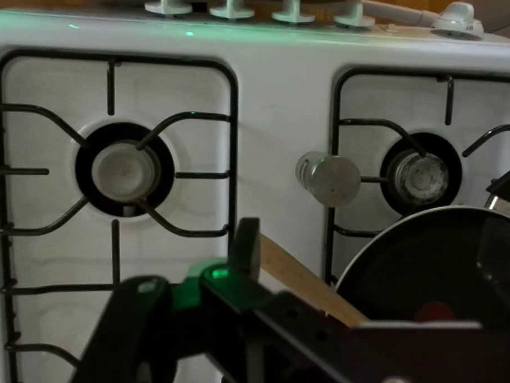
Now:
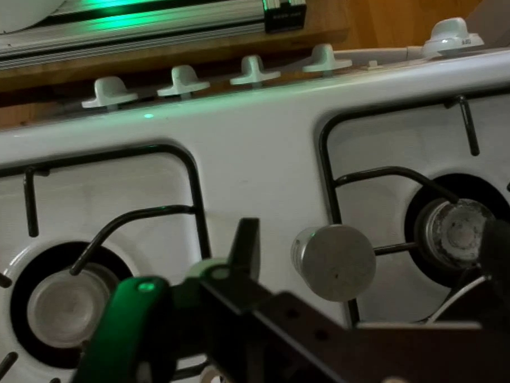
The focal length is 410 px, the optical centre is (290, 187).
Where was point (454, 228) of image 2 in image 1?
[417, 173]
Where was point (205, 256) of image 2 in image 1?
[232, 155]
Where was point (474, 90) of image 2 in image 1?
[461, 73]
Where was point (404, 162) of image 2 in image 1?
[395, 116]
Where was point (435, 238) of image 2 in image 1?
[402, 177]
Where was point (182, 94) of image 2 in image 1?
[231, 18]
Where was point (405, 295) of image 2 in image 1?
[369, 213]
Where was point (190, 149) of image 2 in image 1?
[235, 70]
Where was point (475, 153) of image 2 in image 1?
[447, 123]
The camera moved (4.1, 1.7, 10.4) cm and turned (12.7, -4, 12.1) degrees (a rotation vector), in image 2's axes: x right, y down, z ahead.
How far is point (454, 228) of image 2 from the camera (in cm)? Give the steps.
Same point in image 1: (417, 173)
Lens distortion: small
With the camera's turn undone = (417, 173) rotated by (-12.7, 4, -12.1) degrees = (454, 234)
Shift in y = 234 − 228 = 6 px, too small to triangulate
Estimated depth ≈ 34.7 cm
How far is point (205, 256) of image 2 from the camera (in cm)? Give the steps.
Same point in image 1: (232, 155)
Lens distortion: small
With the camera's turn undone = (232, 155) rotated by (-12.7, 4, -12.1) degrees = (265, 256)
Shift in x = 265 − 205 = 60 px
Pixels from centre = 265 − 290 = -25 px
Depth = (focal length × move right − pixels from centre × move ahead) / shift = (410 × 4.1 − (-25) × 10.4) / 60 = (1681 − (-260)) / 60 = 1941 / 60 = 32.4 cm
